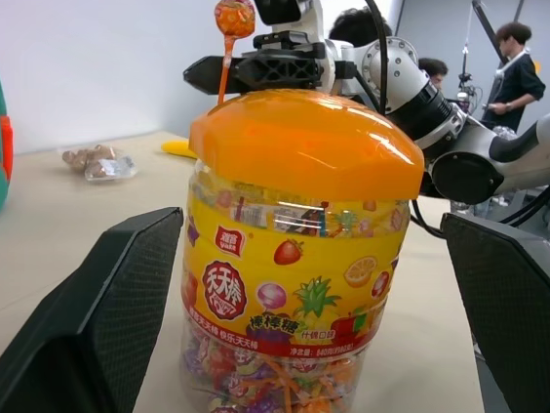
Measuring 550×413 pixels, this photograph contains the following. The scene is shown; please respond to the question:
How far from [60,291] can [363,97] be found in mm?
323

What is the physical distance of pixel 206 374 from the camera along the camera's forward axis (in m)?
0.224

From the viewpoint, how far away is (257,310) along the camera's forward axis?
0.184 meters

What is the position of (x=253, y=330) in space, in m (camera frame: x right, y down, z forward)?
(-0.011, 0.060, 0.189)

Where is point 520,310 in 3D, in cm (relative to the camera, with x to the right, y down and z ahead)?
(4.5, 1.9, 6.9)

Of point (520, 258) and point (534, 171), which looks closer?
point (520, 258)

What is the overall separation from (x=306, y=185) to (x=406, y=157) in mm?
52

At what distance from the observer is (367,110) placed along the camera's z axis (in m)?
0.198

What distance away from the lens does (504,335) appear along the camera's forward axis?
7.3 cm

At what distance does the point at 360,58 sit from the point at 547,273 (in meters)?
0.310

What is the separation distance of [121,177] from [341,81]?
416 millimetres

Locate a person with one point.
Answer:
(517, 83)

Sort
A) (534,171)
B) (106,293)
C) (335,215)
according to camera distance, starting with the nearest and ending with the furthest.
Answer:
(106,293), (335,215), (534,171)

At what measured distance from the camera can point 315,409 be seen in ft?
0.730

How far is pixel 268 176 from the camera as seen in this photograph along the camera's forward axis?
0.541ft

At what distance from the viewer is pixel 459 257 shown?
0.307ft

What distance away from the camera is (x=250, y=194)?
0.175 m

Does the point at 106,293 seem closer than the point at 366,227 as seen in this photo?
Yes
